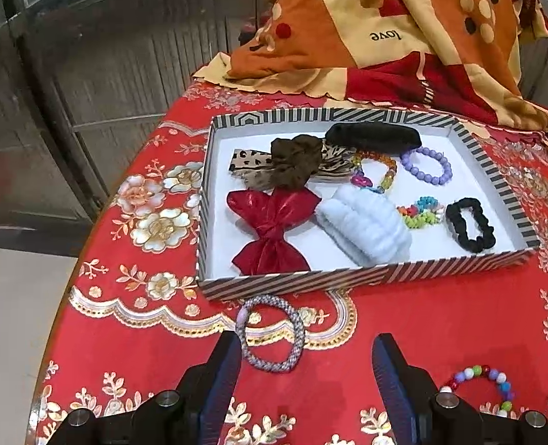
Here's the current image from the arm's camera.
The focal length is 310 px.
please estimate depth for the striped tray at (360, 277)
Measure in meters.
0.234
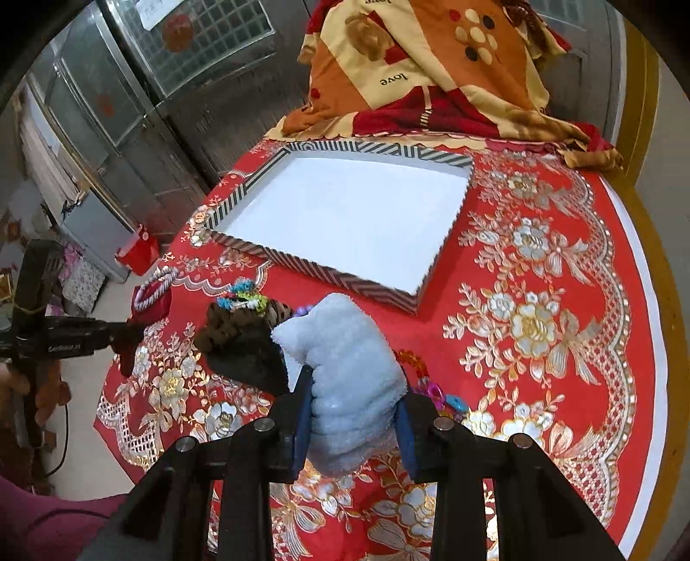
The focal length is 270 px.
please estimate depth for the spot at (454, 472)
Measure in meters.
0.053
